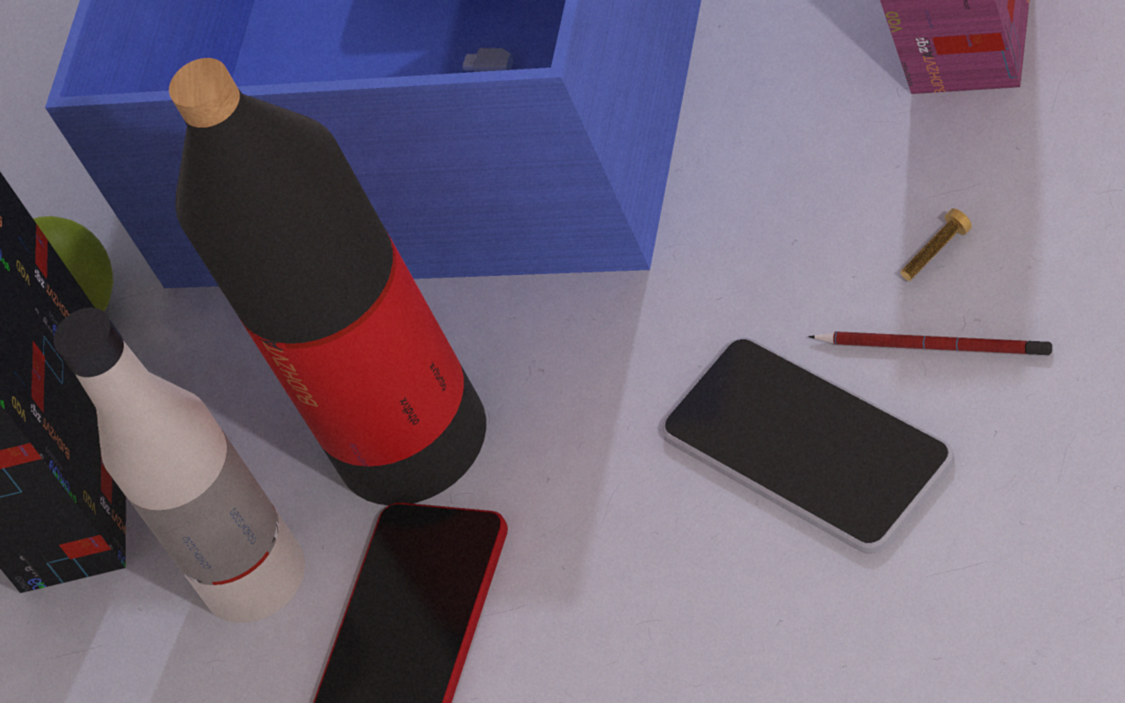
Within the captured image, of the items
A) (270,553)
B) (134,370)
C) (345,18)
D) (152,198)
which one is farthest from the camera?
(345,18)

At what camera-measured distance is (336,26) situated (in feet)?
6.574

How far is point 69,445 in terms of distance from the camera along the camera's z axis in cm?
177.1

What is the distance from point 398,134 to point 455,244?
3.92 inches

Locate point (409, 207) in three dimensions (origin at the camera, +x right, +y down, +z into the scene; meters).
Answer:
(-0.085, -0.080, 1.814)

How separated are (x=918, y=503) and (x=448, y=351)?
265 millimetres

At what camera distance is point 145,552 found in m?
1.815

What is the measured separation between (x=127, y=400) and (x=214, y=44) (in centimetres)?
41.3

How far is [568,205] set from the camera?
178.6 cm

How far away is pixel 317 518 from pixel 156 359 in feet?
0.547

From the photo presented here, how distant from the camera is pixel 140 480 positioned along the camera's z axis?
165.8 cm

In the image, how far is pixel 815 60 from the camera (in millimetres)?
1878

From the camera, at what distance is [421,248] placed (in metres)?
1.845

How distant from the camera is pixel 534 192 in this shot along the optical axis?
1782 millimetres

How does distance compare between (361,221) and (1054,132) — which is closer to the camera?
(361,221)

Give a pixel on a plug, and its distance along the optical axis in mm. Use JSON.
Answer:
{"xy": [489, 61], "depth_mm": 1934}

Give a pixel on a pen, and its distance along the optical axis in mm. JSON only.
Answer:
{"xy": [937, 343], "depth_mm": 1730}

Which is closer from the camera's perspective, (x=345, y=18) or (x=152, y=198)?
(x=152, y=198)

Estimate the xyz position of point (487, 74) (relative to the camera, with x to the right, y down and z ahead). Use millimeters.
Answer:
(-39, -145, 1710)
